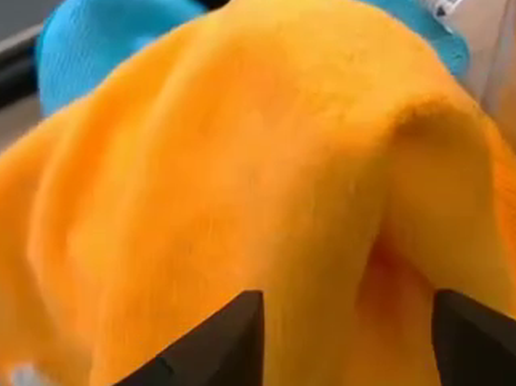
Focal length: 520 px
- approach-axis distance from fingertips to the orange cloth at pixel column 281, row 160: 3.2 cm
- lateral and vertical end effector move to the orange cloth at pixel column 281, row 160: 1.7 cm to the left, then 2.4 cm up
